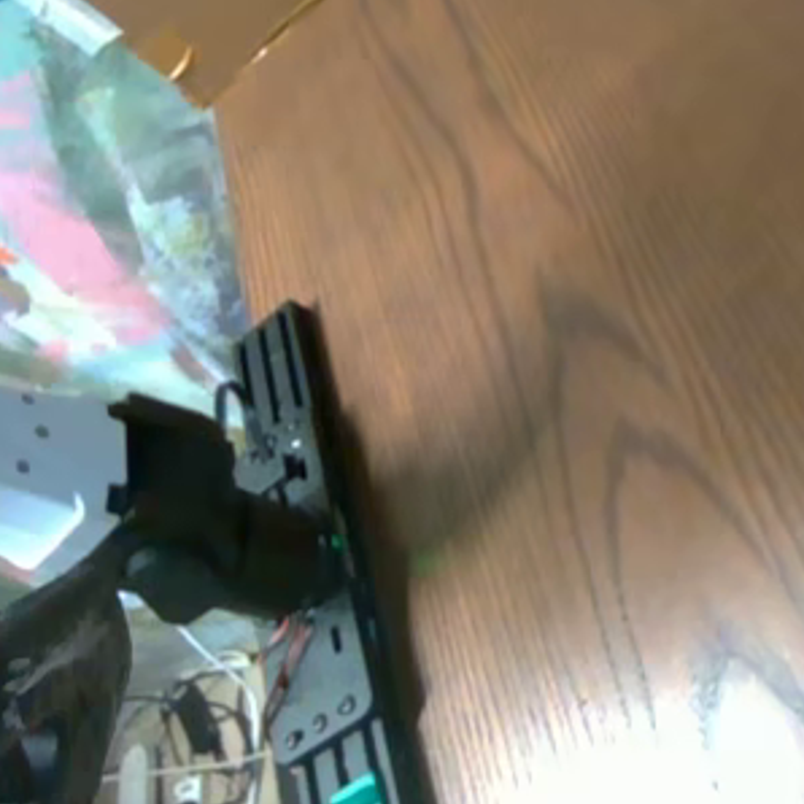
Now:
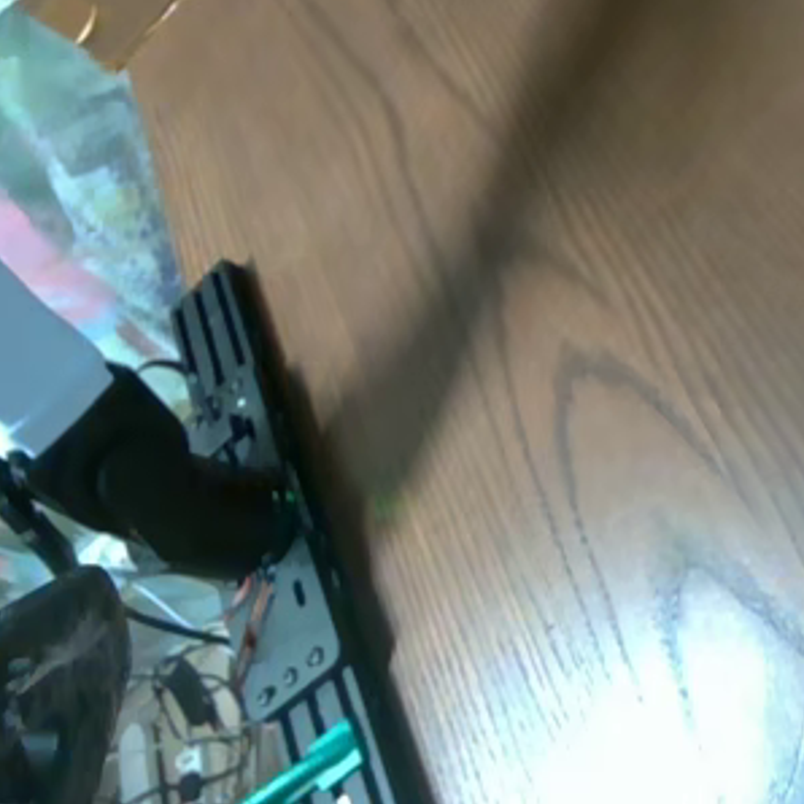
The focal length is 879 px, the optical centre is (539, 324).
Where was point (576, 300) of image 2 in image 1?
[634, 376]
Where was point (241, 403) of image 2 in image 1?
[296, 444]
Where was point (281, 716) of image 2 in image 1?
[306, 761]
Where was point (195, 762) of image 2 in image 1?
[194, 791]
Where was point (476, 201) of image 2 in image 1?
[543, 268]
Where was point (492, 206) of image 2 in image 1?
[558, 274]
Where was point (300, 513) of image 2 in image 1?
[344, 560]
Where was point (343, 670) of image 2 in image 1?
[373, 722]
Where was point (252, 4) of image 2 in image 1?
[340, 56]
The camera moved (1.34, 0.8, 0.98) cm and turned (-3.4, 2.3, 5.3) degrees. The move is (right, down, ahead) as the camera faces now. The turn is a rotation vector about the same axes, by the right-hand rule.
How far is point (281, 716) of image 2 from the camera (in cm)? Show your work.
In image 1: (306, 761)
Lens distortion: small
Without the rotation = (306, 761) rotated by (3.4, -2.3, -5.3) degrees = (313, 723)
Shift in x = 313 - 281 = 32 px
Pixels from centre = 313 - 539 = -226 px
Depth = (focal length * move right - pixels from centre * move ahead) / shift = (879 * 1.34 - (-226) * 0.98) / 32 = (1177.86 - (-221.48)) / 32 = 1399.34 / 32 = 43.7 cm
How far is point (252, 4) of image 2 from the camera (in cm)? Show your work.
In image 1: (340, 56)
Lens distortion: small
Without the rotation = (340, 56) rotated by (3.4, -2.3, -5.3) degrees = (271, 17)
Shift in x = 271 - 252 = 19 px
Pixels from centre = 271 - 539 = -268 px
Depth = (focal length * move right - pixels from centre * move ahead) / shift = (879 * 1.34 - (-268) * 0.98) / 19 = (1177.86 - (-262.64)) / 19 = 1440.5 / 19 = 75.8 cm
